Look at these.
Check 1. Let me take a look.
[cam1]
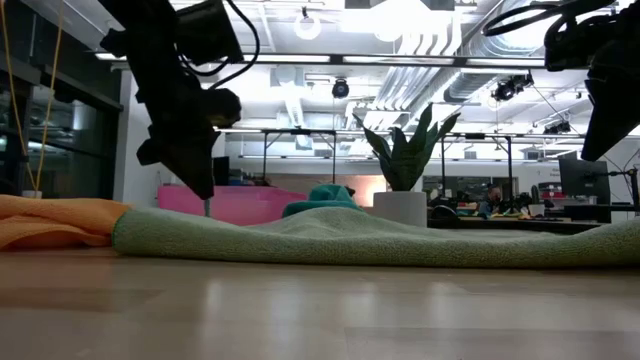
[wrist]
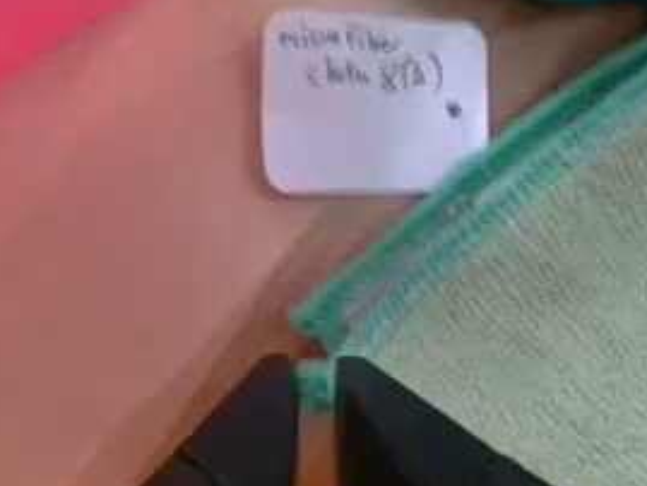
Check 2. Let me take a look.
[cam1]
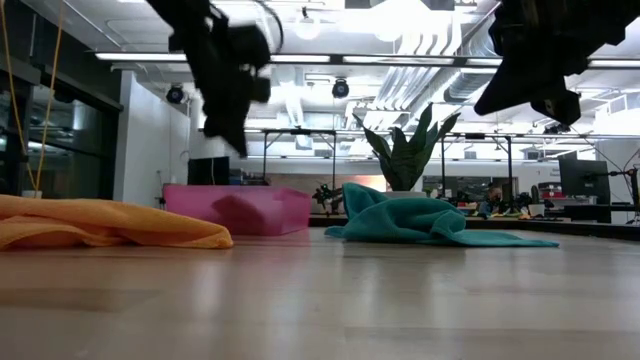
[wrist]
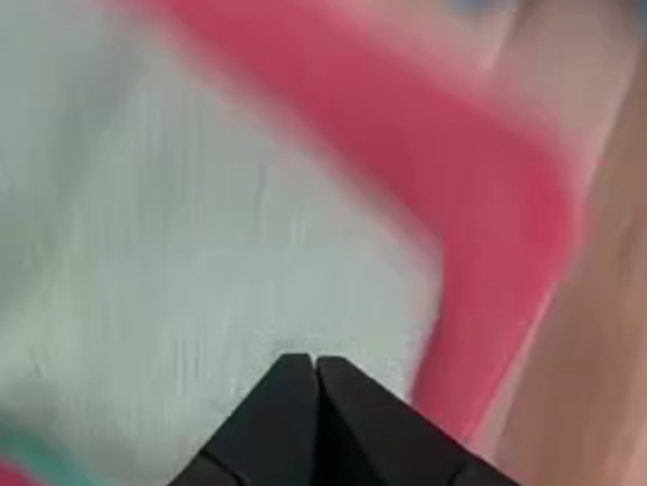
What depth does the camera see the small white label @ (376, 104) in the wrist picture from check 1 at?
Approx. 16.8 centimetres.
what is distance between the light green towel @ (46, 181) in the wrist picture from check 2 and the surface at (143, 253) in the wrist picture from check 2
Approx. 2.7 centimetres.
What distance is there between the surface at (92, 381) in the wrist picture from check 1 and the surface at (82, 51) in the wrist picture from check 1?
Approx. 6.6 centimetres.
